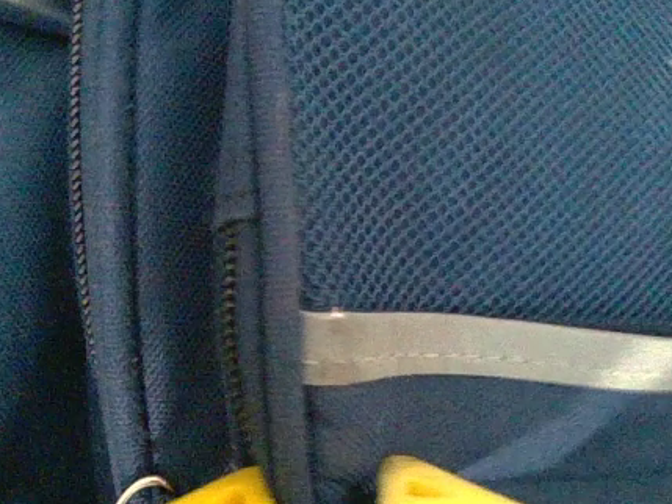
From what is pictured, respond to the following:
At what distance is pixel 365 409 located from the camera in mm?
88

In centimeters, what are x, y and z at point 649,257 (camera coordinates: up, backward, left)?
(-0.1, -11.3, -5.7)

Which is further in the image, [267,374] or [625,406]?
[625,406]

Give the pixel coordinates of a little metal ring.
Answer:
[143,495]

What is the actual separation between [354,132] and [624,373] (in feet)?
0.22

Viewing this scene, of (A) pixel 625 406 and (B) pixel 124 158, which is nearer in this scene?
(B) pixel 124 158

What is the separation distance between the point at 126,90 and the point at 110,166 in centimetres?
1.2

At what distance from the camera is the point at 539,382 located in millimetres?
103

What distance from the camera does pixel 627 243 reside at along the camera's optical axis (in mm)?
110

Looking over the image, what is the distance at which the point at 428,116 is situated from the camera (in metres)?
0.09

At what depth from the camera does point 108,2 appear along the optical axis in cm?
9.1

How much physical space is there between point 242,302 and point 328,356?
0.01 m

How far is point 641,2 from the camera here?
0.399 feet

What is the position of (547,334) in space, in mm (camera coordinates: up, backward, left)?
(-14, -102, -35)

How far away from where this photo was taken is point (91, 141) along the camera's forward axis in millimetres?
91

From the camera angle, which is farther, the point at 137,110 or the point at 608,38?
the point at 608,38

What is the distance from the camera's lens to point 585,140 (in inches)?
4.25

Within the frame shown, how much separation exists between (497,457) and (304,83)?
68 mm
